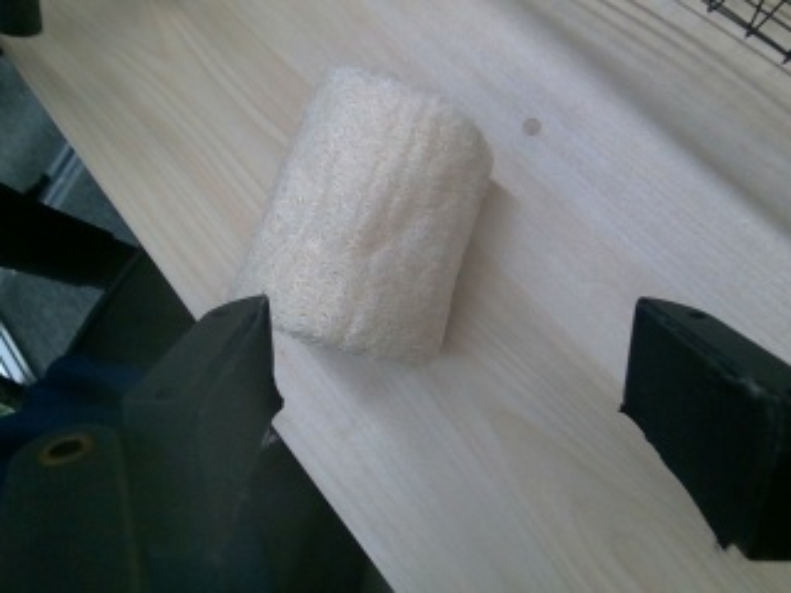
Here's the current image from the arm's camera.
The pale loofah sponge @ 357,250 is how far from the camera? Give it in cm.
14.2 centimetres, roughly.
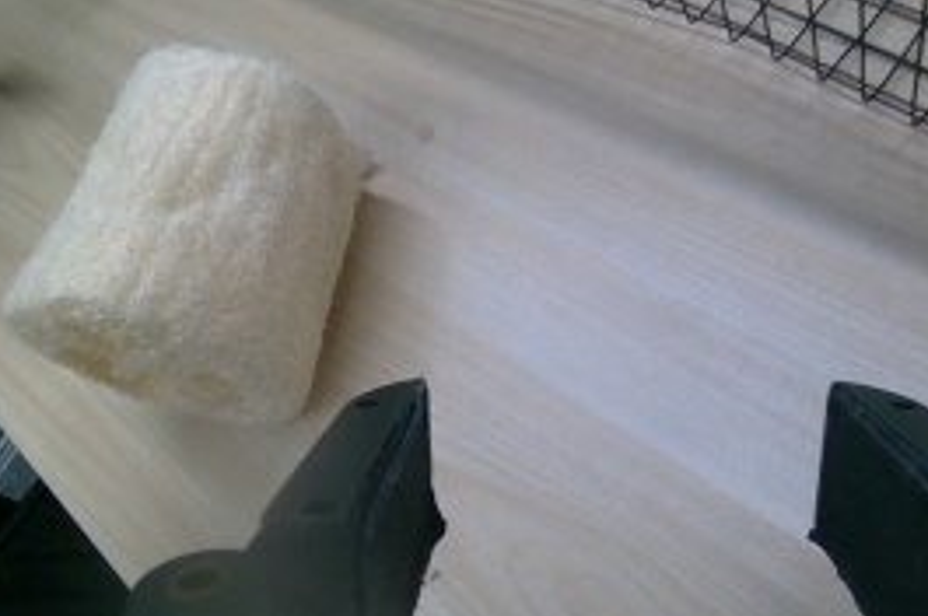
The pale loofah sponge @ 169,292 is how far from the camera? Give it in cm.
15.6 centimetres, roughly.
